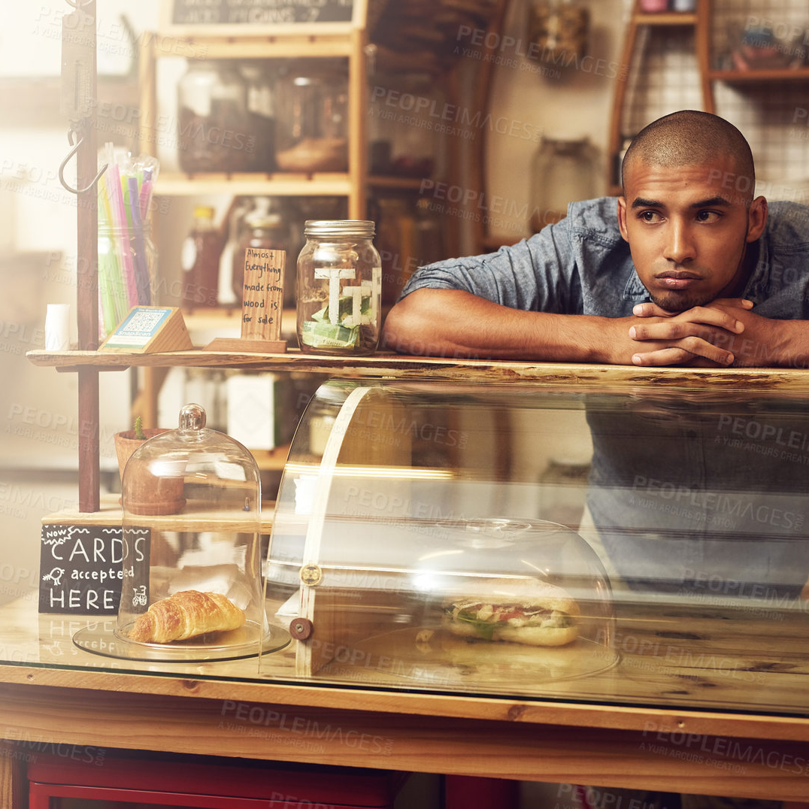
Query: length the glass cloche dome @ column 192, row 549 please
Give it in m. Round it. Reply in plain English.
Result: 0.3 m end to end.
Query: Where along the depth axis is the glass cloche dome @ column 192, row 549, counting from the camera? Give it in m. Round it. Reply in plain English.
Result: I'd estimate 1.5 m.
Query: depth of the young man leaning on counter
Give it in m. Round it. Reply in plain English.
Result: About 1.5 m from the camera.
Query: Width of the glass cloche dome @ column 192, row 549 greater than 0.35 m? Answer yes or no.
Result: no
